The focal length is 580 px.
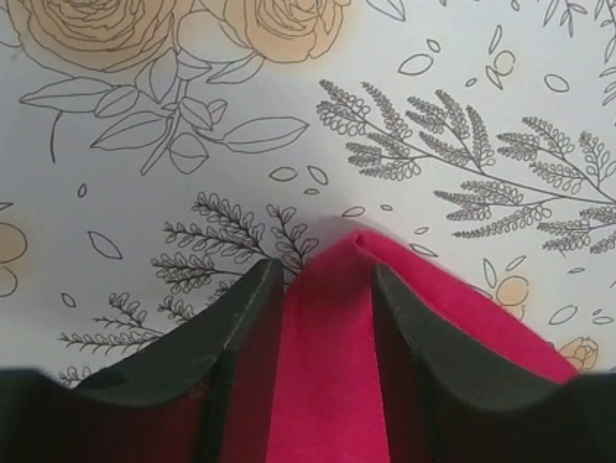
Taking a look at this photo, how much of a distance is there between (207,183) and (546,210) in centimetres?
9.4

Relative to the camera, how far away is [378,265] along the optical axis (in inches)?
5.38

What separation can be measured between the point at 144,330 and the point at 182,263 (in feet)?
0.072

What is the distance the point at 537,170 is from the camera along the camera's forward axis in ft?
0.507

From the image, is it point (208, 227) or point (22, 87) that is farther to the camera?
point (208, 227)

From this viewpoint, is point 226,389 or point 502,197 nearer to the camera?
point 226,389

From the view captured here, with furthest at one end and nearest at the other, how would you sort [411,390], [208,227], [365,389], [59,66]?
[365,389] > [208,227] > [59,66] > [411,390]

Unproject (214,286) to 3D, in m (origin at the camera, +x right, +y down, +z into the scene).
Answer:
(-0.024, 0.014, 0.152)

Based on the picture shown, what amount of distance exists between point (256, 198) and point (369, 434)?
78 millimetres

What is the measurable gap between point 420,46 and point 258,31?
39mm

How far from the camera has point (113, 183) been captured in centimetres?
13.6

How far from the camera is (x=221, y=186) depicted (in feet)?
0.463

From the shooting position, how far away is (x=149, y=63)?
127 millimetres

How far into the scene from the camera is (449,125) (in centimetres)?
14.5

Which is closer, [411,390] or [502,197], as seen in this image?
[411,390]

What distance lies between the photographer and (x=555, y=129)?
0.494ft

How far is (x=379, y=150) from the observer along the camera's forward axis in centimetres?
14.4

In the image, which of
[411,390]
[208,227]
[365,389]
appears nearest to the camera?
[411,390]

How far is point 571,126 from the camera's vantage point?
15.1cm

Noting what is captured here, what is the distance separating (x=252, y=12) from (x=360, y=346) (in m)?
0.092

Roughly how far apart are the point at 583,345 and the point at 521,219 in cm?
5.4

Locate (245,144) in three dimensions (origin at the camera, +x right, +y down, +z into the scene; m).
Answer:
(-0.015, -0.021, 0.138)

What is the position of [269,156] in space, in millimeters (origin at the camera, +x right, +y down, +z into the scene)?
(-9, -18, 140)
